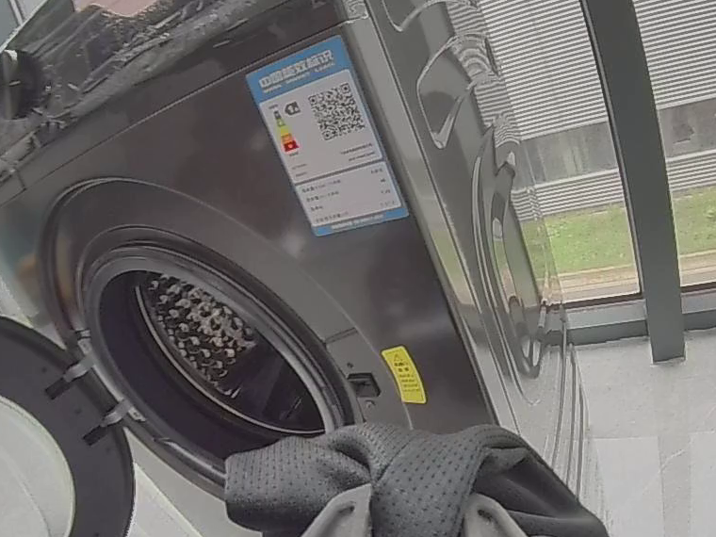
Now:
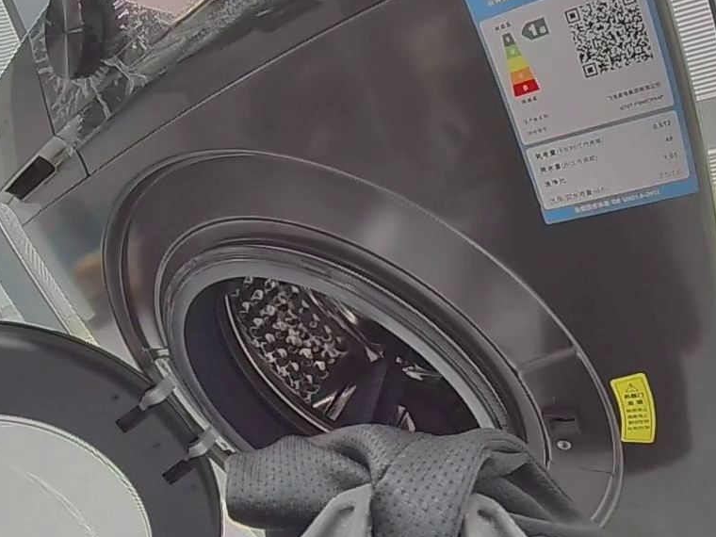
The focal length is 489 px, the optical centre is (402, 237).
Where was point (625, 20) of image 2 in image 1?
[344, 103]
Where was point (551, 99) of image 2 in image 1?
[306, 153]
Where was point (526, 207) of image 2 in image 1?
[303, 225]
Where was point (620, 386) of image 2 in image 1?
[389, 357]
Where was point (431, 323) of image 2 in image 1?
[264, 307]
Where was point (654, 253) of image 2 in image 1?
[390, 259]
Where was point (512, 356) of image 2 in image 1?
[322, 335]
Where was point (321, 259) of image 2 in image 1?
[191, 259]
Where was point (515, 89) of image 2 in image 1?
[285, 147]
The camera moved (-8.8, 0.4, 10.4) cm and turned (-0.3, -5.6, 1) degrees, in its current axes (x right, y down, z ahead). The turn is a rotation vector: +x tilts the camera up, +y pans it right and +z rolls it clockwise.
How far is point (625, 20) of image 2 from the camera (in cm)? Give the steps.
Match in image 1: (344, 103)
Lens distortion: too large to triangulate
Estimated depth: about 16.0 cm
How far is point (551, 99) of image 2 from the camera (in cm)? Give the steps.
Match in image 1: (306, 153)
Lens distortion: small
Corrected for the turn = (306, 153) rotated by (0.3, 5.6, -1) degrees = (353, 153)
Disparity in x = 353 - 551 = -198 px
Pixels from centre = 353 - 402 = -49 px
Depth = (focal length * move right - pixels from centre * move ahead) / disparity = (489 * (-8.8) - (-49) * 10.4) / (-198) = (-4303.2 - (-509.6)) / (-198) = -3793.6 / (-198) = 19.2 cm
